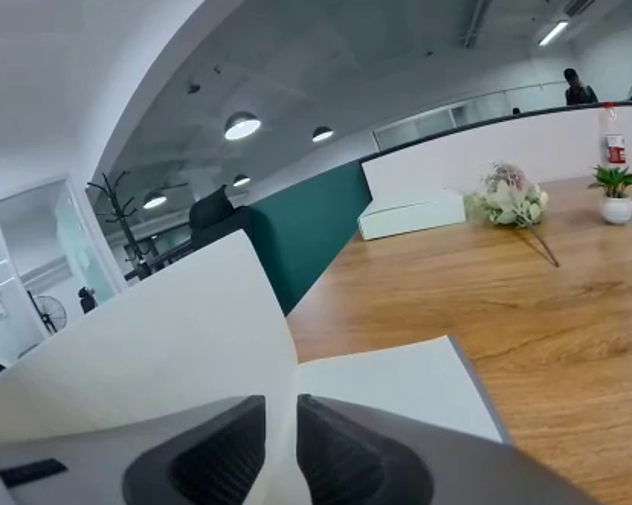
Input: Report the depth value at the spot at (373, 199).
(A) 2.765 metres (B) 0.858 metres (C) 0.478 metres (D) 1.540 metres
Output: (B) 0.858 metres
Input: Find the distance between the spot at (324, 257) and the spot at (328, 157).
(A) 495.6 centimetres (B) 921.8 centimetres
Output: (A) 495.6 centimetres
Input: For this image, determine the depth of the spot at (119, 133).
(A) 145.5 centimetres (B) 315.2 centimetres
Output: (A) 145.5 centimetres
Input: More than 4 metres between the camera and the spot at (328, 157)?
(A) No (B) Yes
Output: (B) Yes
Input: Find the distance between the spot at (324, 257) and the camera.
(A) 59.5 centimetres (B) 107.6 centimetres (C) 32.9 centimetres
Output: (B) 107.6 centimetres
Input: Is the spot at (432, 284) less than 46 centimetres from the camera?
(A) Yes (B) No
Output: (A) Yes
